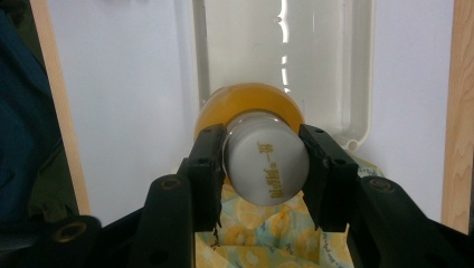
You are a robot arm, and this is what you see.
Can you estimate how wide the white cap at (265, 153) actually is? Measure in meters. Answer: I'd say 0.030 meters.
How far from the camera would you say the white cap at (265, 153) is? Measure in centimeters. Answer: Somewhere near 8.7 centimeters.
